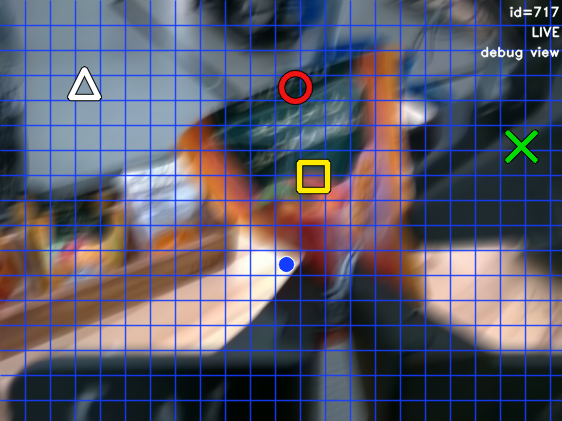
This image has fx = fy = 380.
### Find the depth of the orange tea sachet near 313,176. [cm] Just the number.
10.1

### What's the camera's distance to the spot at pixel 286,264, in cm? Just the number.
39.0

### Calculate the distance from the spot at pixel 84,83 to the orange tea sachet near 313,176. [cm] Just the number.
240.9

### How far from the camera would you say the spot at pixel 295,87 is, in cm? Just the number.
10.5

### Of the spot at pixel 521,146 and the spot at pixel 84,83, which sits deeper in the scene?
spot at pixel 84,83

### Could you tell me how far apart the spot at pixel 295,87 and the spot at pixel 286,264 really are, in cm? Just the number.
29.9

